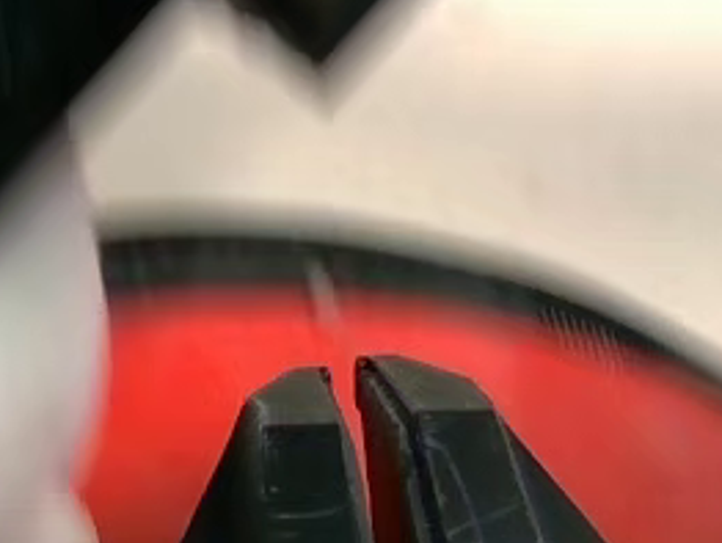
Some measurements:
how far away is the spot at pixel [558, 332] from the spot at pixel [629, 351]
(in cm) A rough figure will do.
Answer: approx 1 cm
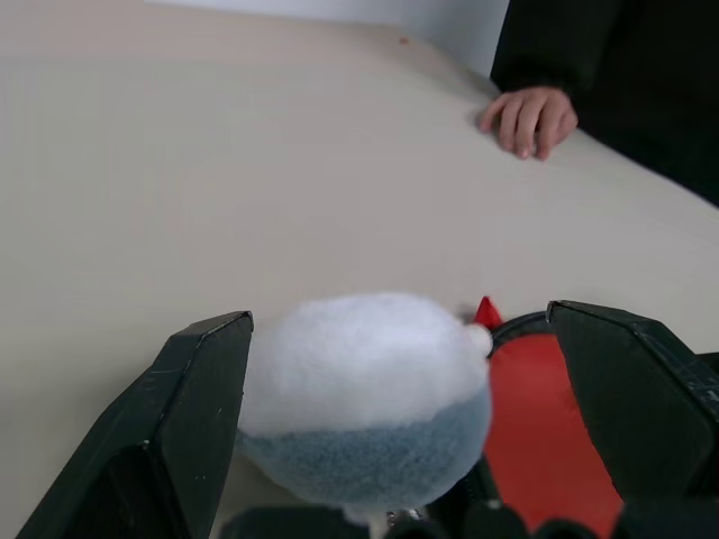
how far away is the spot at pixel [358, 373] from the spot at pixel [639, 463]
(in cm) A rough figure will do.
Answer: approx 7 cm
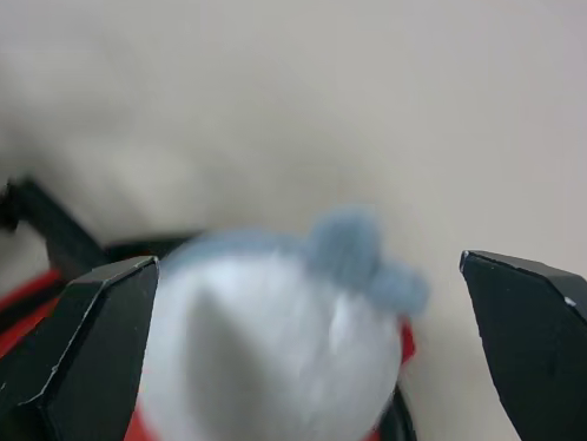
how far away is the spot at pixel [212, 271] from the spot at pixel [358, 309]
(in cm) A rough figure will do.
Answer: approx 4 cm
